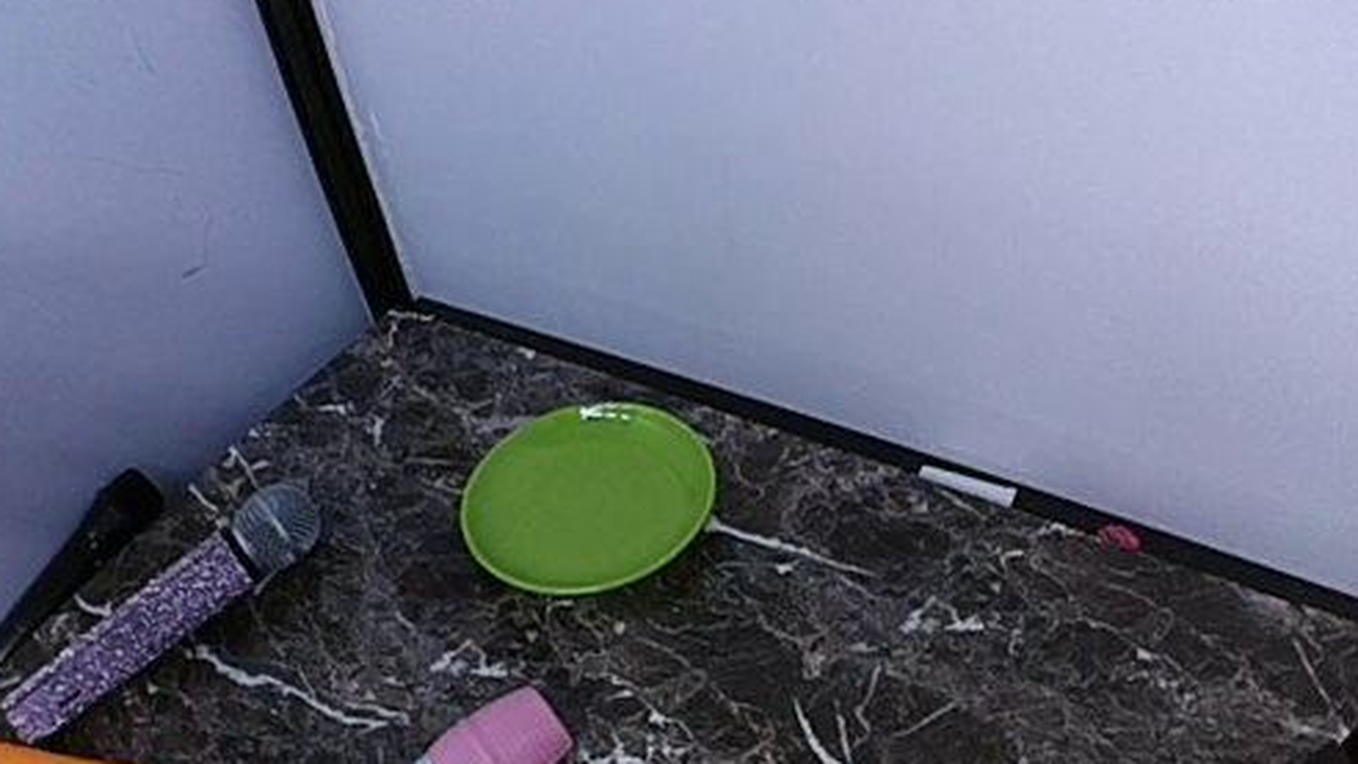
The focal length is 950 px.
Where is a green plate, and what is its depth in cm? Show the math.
Position in the image: (597, 492)
Edges: (468, 538), (709, 458)
Span in pixels = sqrt((709 - 468)^2 + (538 - 458)^2) = 254 px
Physical span: about 14.8 cm
Distance = focal length * physical span / span in pixels = 950 * 14.8 / 254 = 55.4 cm
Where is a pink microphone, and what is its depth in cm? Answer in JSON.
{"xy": [512, 740], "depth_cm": 40.9}
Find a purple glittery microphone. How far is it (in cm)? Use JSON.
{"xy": [271, 530], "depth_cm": 53.4}
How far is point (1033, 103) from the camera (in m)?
0.40
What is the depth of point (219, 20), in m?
0.60
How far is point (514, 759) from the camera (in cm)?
40.6
